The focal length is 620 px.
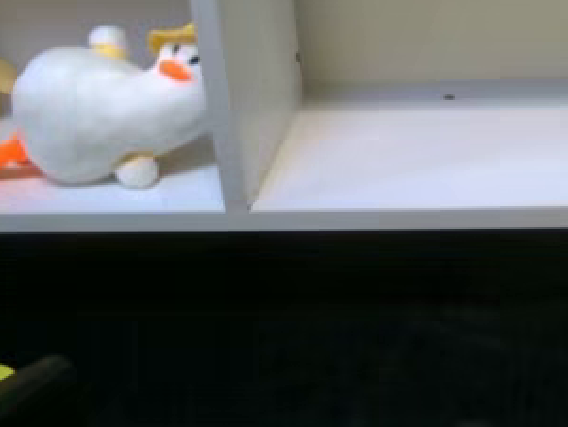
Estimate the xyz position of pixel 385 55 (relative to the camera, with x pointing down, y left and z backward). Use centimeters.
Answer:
(-11.7, -7.6, -44.8)

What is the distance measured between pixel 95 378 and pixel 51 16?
26.2 cm

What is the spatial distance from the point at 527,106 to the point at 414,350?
191 mm

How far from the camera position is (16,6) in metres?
0.465

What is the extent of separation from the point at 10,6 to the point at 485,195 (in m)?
0.364

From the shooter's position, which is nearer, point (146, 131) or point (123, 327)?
point (146, 131)

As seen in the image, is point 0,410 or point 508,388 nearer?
point 0,410

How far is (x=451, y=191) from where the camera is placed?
1.035 feet

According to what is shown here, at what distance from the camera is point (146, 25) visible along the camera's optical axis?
1.497ft

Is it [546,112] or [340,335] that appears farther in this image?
[546,112]

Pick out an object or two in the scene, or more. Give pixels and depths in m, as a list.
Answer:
- white plush duck (106, 112): 0.335 m

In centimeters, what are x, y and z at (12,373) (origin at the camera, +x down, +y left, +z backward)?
(8.5, 14.4, -36.1)

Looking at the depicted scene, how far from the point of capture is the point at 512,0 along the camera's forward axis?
41.4 centimetres

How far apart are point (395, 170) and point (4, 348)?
9.88 inches

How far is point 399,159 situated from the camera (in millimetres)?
355

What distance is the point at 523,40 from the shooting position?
427 mm

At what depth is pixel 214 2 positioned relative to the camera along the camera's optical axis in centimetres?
27.8

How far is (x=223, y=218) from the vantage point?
32.4 centimetres
